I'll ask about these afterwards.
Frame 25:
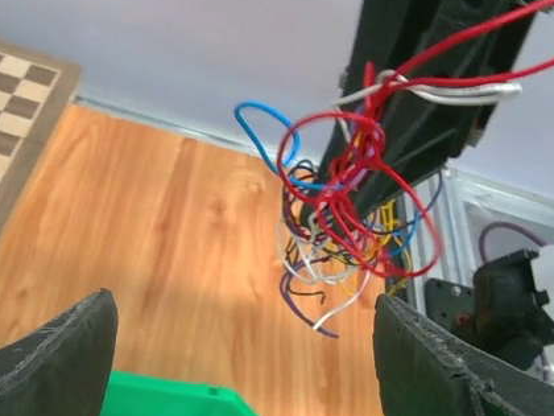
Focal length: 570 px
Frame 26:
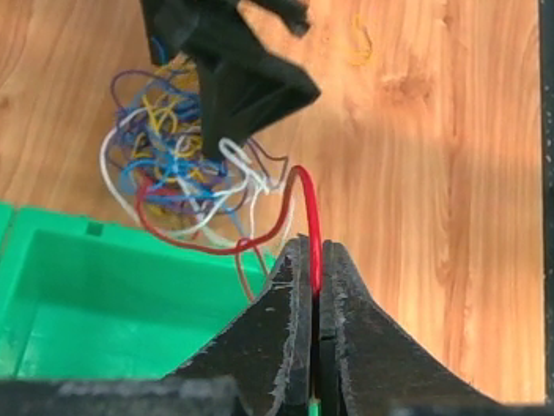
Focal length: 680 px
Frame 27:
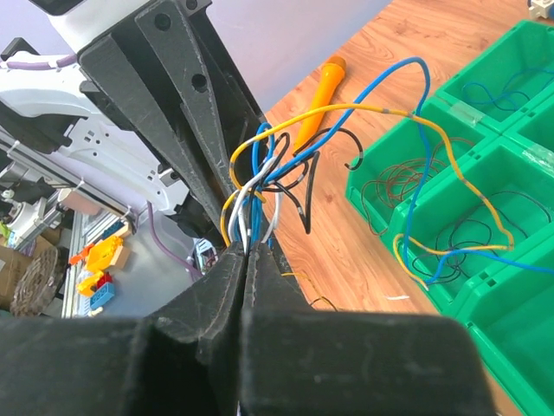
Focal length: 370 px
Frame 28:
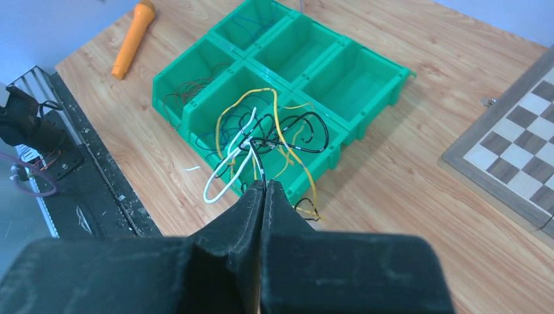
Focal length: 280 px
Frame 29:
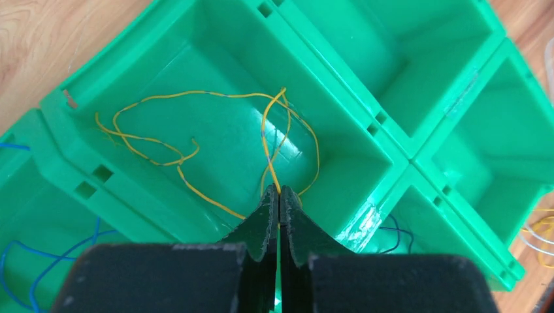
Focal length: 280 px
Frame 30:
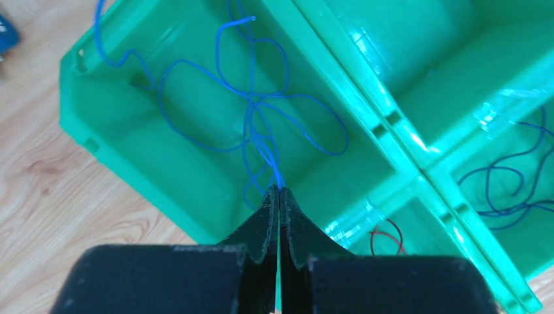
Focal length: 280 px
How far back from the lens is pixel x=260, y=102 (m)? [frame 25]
0.762 m.
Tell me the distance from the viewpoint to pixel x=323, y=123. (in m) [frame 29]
0.192 m or so.
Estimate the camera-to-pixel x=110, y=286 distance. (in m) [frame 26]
Approximately 0.356 m.
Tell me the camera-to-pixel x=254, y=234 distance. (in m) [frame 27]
It's about 0.148 m away.
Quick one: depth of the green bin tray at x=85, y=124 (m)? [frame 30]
0.136 m.
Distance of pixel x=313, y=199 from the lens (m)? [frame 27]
About 0.655 m from the camera.
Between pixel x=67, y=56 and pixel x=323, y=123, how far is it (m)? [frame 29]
roughly 0.176 m
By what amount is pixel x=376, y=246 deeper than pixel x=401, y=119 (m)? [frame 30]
Approximately 0.115 m.
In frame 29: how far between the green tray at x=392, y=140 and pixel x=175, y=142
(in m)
Close to 0.148 m.
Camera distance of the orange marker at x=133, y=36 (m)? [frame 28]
Roughly 0.696 m from the viewpoint.
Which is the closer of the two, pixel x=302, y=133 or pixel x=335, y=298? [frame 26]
That would be pixel x=335, y=298.
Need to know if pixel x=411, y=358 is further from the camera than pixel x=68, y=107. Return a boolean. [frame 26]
False
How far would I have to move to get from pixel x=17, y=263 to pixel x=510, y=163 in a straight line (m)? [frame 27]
I'd say 3.520 m.
